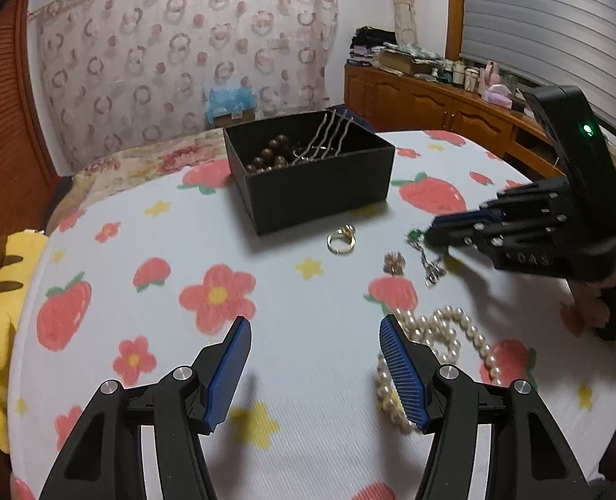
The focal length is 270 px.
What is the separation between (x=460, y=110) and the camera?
1133 millimetres

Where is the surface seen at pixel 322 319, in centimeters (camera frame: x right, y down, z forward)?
(0.9, 4.3, 16.0)

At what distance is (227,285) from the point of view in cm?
18.0

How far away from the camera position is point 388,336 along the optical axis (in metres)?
0.10

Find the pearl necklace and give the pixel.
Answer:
[443, 339]

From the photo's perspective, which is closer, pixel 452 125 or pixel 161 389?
pixel 161 389

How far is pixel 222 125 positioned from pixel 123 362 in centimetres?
182.9

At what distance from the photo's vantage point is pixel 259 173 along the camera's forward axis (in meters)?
0.17

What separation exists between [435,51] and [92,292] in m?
2.29

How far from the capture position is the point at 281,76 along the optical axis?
1.76 m

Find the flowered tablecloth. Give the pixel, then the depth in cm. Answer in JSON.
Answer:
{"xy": [291, 349], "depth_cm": 14.7}

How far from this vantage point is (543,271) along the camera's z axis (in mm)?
106

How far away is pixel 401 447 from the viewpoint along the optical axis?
0.10m

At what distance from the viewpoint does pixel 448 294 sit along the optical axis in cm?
16.9

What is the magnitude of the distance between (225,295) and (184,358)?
5.2cm

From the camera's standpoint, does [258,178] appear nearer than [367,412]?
No

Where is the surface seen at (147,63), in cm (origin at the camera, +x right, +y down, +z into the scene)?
(-113.7, -130.4, 127.0)

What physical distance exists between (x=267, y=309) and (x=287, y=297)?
1.6cm

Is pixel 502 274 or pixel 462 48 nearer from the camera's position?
pixel 502 274
